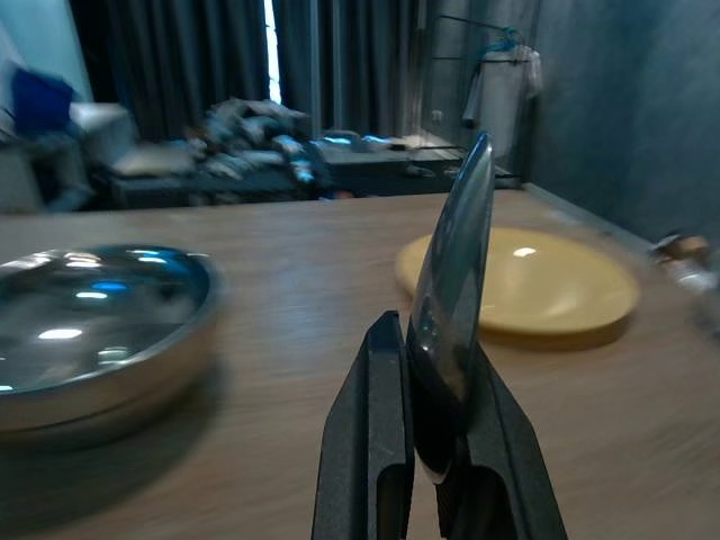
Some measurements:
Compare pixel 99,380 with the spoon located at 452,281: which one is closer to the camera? The spoon located at 452,281.
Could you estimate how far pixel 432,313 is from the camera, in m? 0.074 meters.
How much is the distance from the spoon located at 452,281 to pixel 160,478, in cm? 18.5 centimeters.
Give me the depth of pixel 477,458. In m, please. 0.067 meters.
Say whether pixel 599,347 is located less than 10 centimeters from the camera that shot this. No.
